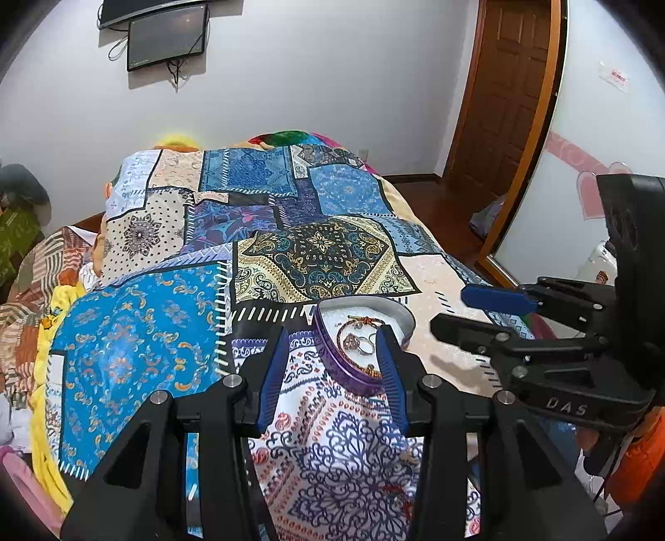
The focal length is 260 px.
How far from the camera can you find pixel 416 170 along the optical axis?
6.682 feet

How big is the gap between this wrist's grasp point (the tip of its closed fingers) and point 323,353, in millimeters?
99

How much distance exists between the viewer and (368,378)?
18.9 cm

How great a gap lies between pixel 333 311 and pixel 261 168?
559 mm

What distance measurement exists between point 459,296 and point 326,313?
0.684 feet

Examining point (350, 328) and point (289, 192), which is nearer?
point (350, 328)

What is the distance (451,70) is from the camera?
1.403 meters

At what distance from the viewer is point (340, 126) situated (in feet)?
4.779

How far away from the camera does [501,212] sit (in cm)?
104.7

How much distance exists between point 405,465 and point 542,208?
3.972 feet

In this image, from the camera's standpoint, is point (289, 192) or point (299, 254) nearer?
point (299, 254)

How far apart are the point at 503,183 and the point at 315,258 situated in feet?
5.878

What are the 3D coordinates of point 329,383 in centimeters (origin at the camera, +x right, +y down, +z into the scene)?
(-0.3, 10.2, 21.0)

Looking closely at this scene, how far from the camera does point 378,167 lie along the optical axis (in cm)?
183.7

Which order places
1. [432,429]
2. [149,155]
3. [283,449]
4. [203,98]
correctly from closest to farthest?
[432,429] < [283,449] < [149,155] < [203,98]

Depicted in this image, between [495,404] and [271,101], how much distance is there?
59.06 inches

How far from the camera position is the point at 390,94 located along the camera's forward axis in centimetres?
141.2

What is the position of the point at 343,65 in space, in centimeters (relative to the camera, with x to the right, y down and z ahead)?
(5.9, -118.5, 115.3)

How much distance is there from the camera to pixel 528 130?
113.2cm

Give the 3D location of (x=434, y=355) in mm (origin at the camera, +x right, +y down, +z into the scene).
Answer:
(112, 96, 255)

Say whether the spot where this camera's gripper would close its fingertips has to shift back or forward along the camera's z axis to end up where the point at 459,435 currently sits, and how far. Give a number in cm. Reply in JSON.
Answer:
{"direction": "back", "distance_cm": 8.1}

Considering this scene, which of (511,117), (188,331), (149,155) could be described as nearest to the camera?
(188,331)

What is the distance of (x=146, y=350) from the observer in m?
0.199

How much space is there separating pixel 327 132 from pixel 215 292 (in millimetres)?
1479

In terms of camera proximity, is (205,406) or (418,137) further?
(418,137)

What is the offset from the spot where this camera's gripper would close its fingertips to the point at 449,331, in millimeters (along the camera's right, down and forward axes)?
(73, 4, 14)

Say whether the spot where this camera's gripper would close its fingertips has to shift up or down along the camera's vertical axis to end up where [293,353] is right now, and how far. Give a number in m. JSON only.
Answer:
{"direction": "down", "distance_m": 0.046}
